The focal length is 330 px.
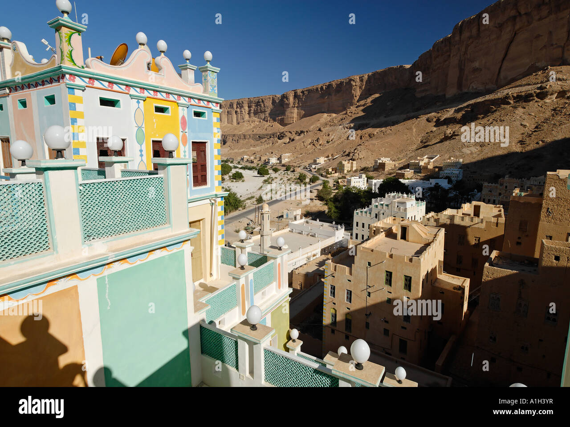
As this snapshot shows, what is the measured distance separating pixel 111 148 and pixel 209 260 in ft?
13.1

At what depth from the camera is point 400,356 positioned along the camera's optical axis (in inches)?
574

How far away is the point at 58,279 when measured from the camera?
3299 millimetres

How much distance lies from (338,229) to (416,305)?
1962 centimetres

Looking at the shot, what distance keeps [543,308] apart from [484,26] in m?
87.0

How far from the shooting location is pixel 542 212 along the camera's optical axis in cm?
1408

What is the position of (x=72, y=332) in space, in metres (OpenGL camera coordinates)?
(-2.28, -1.28, -3.52)

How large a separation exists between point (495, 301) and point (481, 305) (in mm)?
518

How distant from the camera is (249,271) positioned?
23.1 feet

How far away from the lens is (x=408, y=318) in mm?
14174

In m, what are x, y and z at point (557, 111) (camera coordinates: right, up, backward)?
(44.58, 16.63, -53.39)

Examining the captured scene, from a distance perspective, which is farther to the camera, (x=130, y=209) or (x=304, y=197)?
(x=304, y=197)

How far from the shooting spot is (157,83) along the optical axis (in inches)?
275

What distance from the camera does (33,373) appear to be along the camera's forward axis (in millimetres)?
3221

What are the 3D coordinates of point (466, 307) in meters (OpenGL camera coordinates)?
(8.63, -4.45, -15.50)

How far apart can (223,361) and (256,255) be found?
401 cm

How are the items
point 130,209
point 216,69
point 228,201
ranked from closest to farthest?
point 130,209, point 216,69, point 228,201

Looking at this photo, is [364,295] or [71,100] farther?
[364,295]

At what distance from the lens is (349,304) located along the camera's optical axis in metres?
15.7

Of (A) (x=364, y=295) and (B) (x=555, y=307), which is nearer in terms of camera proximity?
(B) (x=555, y=307)

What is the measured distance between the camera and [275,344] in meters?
8.45

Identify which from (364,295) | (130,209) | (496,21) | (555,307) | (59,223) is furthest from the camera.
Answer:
(496,21)

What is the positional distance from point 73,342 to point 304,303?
17319mm
